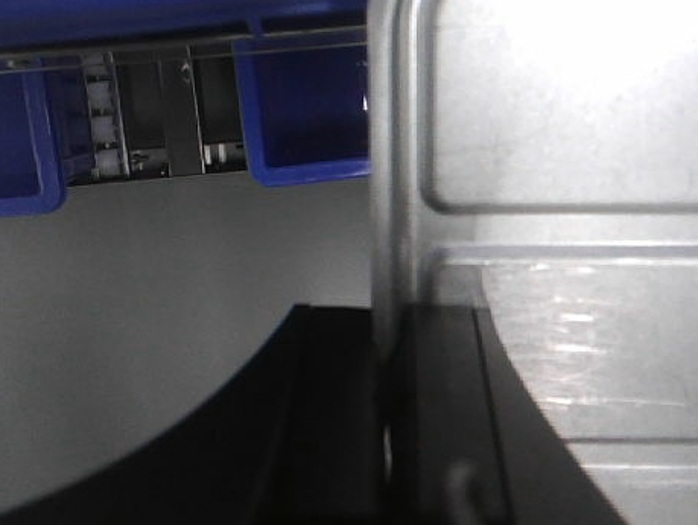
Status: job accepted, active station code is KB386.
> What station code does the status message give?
The active station code is KB386.
> Give the depth of the tray located at <636, 98> relative to the camera. Answer in centimetres. Leave out the unit.
11.4
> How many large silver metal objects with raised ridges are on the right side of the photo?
Just one.
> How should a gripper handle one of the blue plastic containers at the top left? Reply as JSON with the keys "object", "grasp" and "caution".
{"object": "blue plastic container", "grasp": "grip it firmly by the rim", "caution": "keep it level and clear of the metal strips nearby"}
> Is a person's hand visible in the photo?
No, there is no person's hand in view.
